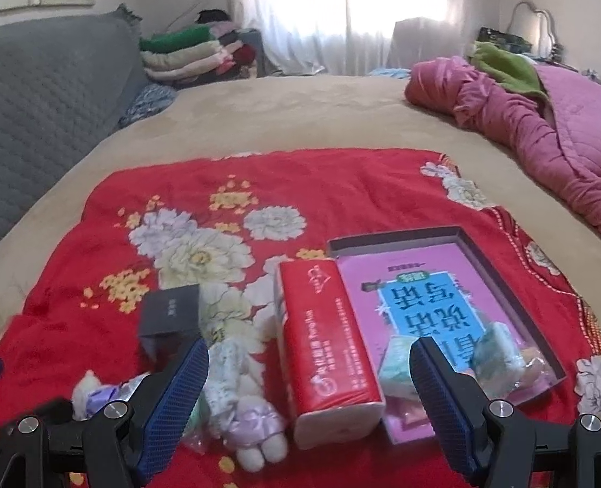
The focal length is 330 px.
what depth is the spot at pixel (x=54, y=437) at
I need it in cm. 6.2 cm
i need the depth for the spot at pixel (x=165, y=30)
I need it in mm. 2148 mm
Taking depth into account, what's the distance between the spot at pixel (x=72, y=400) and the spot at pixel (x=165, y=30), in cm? 280.1 cm
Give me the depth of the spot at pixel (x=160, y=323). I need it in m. 0.336 m
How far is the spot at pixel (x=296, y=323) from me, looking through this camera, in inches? 11.7 in
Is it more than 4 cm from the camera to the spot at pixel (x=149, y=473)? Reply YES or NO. YES
